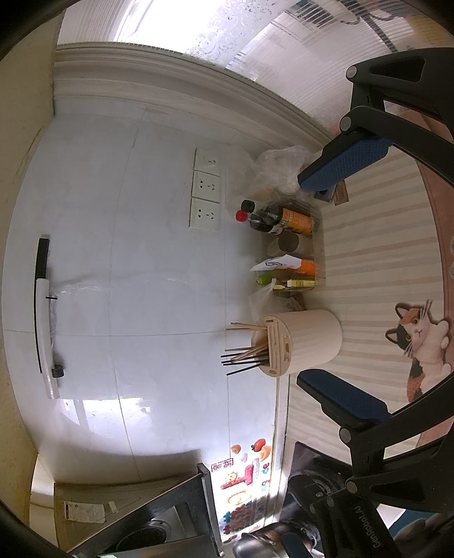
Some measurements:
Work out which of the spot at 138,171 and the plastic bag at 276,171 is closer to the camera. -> spot at 138,171
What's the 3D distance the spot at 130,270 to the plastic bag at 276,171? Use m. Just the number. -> 0.428
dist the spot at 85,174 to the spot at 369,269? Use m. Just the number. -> 0.693
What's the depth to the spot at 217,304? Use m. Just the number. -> 0.521
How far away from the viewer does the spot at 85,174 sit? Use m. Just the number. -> 0.354
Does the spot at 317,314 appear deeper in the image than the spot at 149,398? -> Yes.
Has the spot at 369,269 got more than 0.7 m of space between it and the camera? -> No.
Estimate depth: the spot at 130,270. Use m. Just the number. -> 0.413
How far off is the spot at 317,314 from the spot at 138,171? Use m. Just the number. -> 0.551
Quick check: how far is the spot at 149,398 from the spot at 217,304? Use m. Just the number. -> 0.281
